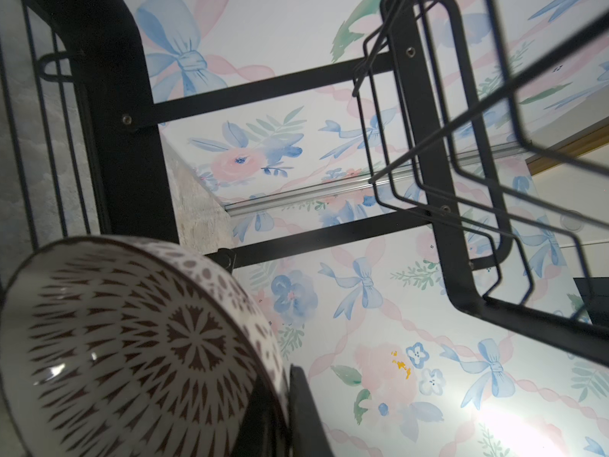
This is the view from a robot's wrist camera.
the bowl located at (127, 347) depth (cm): 11.5
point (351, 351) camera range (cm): 70.9
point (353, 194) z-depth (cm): 79.0
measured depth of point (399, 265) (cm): 76.2
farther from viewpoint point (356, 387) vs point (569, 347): point (356, 387)
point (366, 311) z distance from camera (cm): 73.3
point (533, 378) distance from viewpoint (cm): 72.0
